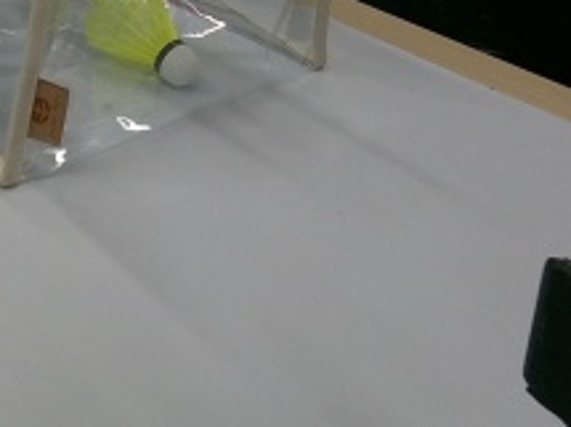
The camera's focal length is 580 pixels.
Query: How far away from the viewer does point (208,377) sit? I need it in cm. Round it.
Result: Close to 22 cm.
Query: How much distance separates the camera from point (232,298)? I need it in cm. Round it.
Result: The camera is 26 cm from point (232,298).
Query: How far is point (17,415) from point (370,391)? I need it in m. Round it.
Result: About 0.14 m, straight-line.
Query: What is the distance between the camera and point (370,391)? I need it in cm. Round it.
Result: I'd say 23 cm.
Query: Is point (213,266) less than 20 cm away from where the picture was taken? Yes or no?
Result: no
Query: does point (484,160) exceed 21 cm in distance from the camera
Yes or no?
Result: yes
